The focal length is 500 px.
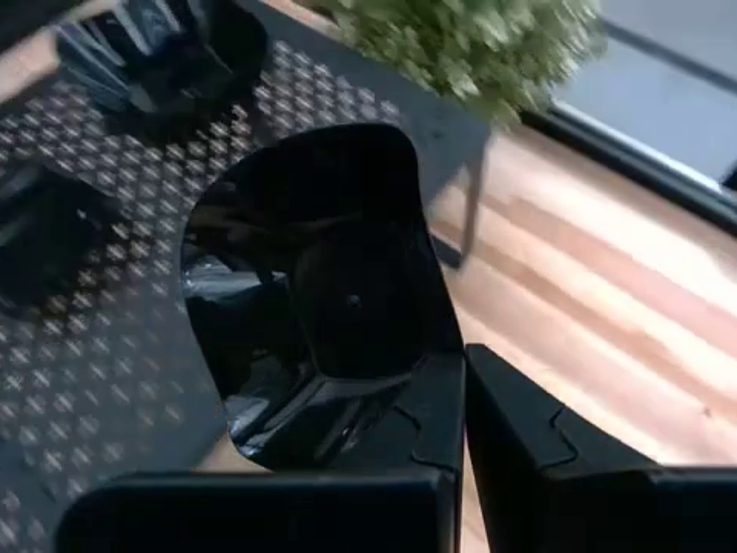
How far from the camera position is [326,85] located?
0.278 metres

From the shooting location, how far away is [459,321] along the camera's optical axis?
37.0 cm

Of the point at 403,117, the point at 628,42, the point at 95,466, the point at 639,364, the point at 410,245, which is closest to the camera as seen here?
the point at 410,245

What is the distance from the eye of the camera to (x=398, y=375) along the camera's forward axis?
131 mm

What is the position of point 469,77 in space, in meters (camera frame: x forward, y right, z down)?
(0.292, 0.060, -0.119)

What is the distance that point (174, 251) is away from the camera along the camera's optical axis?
0.788 ft

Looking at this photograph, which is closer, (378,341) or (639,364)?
(378,341)

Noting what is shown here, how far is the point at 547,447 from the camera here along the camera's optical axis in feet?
0.197

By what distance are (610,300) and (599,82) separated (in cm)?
150.7

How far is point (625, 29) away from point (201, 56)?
6.149 ft

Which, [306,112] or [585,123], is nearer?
[306,112]

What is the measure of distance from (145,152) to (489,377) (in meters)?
0.245

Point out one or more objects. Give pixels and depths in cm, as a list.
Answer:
- glossy plate (323, 292): 13.6 cm

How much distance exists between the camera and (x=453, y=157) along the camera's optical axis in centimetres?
24.8

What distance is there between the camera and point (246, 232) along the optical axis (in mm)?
140

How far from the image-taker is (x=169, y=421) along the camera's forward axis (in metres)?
0.203

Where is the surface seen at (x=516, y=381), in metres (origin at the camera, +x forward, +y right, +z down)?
(0.082, 0.025, 0.018)

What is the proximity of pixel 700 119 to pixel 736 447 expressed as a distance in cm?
154.1
